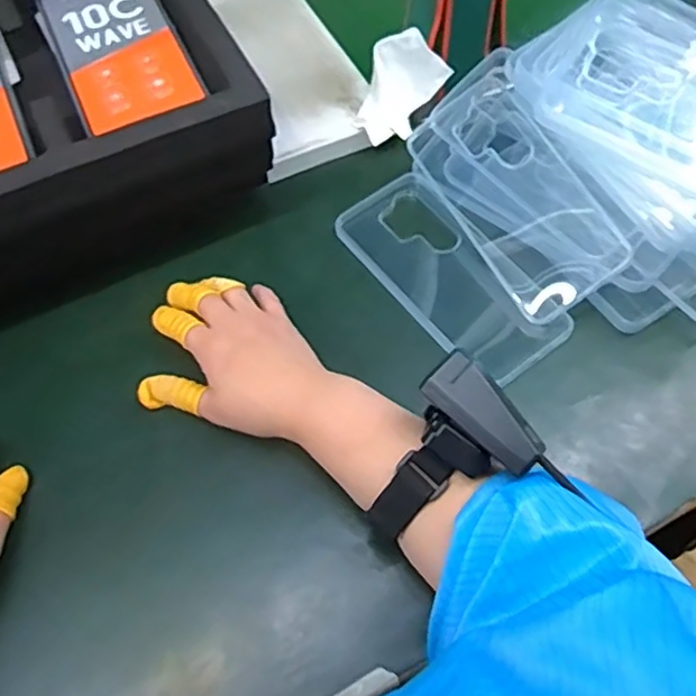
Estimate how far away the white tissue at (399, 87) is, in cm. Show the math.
Edges: (423, 35), (360, 126)
Actual span ≈ 8.6 cm
Span in the image = √((423 − 360)² + (126 − 35)²) = 111 px
Focal length ≈ 680 px
Distance from the camera = focal length × actual span / span in the image = 680 × 8.6 / 111 = 52.7 cm
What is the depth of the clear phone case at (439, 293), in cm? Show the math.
Edges: (359, 201), (538, 361)
Actual span ≈ 17.0 cm
Span in the image = √((538 − 359)² + (361 − 201)²) = 240 px
Distance from the camera = focal length × actual span / span in the image = 680 × 17.0 / 240 = 48.2 cm
